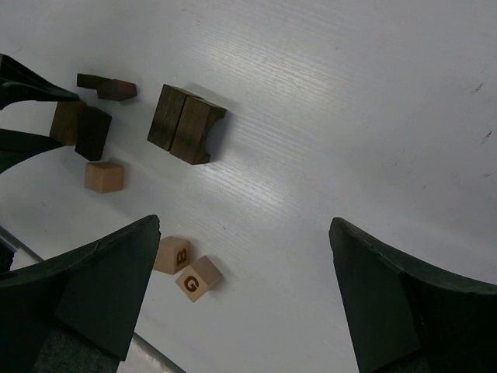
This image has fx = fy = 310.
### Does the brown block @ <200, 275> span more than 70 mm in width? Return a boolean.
False

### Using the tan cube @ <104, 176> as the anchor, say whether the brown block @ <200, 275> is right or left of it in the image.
Right.

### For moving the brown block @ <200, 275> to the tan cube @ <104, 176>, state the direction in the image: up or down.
Up.

